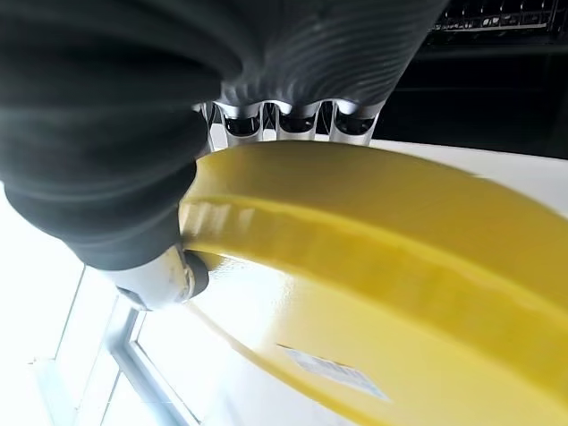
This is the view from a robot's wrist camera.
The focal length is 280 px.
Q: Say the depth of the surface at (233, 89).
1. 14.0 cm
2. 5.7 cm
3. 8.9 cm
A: 3. 8.9 cm
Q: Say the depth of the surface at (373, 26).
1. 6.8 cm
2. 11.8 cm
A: 1. 6.8 cm
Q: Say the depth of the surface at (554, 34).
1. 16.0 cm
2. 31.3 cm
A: 2. 31.3 cm
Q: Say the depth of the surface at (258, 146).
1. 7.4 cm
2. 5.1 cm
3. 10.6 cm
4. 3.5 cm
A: 3. 10.6 cm
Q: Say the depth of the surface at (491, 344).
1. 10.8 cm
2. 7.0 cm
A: 2. 7.0 cm
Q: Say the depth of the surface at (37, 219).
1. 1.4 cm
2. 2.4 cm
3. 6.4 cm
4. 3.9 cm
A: 3. 6.4 cm
